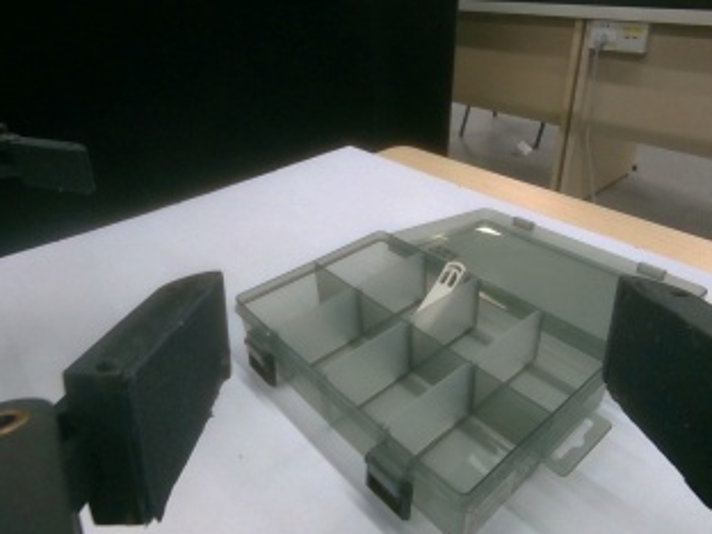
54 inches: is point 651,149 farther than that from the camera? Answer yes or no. yes
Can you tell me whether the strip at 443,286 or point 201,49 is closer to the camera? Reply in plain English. It's the strip at 443,286.
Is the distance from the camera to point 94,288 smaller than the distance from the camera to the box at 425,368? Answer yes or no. no
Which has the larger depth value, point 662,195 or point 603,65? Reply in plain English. Point 662,195.
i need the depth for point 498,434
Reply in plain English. Roughly 10.5 inches from the viewpoint.
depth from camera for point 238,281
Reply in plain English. 16.5 inches or so.
